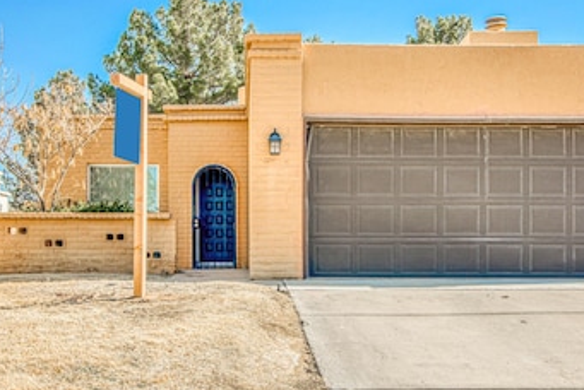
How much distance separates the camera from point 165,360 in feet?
15.3

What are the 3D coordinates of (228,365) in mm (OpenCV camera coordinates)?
(-503, 1346, 4736)

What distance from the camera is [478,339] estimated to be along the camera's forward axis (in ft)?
20.4

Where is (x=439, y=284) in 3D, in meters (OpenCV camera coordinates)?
(2.30, 1.41, 9.51)

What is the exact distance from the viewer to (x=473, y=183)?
10.6 meters

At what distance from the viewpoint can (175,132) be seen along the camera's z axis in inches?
465

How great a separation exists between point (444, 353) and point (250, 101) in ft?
18.9

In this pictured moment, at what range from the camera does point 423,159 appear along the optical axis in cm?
1058

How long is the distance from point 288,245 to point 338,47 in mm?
3470

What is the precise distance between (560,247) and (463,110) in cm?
295

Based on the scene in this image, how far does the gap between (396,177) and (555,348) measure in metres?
5.04

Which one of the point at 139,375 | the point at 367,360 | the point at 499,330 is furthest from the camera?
the point at 499,330

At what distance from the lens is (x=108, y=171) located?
14573mm

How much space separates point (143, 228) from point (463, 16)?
24.3 m

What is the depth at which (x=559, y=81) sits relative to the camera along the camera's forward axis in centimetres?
1043

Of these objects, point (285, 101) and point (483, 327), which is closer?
point (483, 327)

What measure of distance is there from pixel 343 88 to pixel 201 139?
125 inches

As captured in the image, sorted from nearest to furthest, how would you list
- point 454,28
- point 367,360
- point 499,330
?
point 367,360 → point 499,330 → point 454,28

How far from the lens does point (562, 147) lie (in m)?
10.6

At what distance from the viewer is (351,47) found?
33.7ft

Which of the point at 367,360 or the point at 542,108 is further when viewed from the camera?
the point at 542,108

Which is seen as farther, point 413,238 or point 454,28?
point 454,28

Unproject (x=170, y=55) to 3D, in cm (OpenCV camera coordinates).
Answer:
(-464, -532, 2286)
